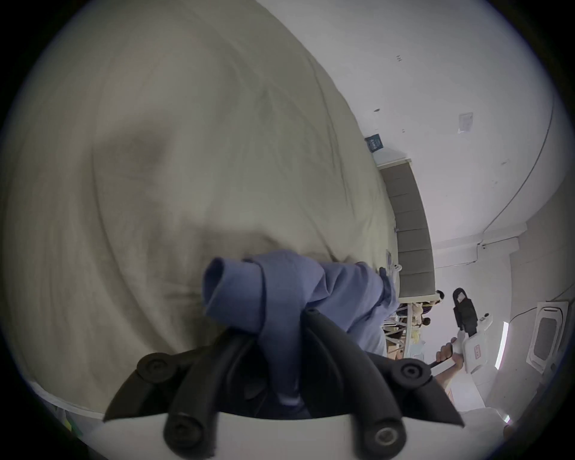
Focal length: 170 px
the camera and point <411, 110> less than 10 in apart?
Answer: no
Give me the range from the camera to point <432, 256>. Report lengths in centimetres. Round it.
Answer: about 90 cm
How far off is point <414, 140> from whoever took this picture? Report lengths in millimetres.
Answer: about 1029 mm
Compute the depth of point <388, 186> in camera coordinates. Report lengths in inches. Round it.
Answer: about 49 in
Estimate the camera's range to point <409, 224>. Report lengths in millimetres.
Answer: about 1060 mm
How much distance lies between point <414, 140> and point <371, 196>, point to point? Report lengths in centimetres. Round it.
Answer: about 105 cm
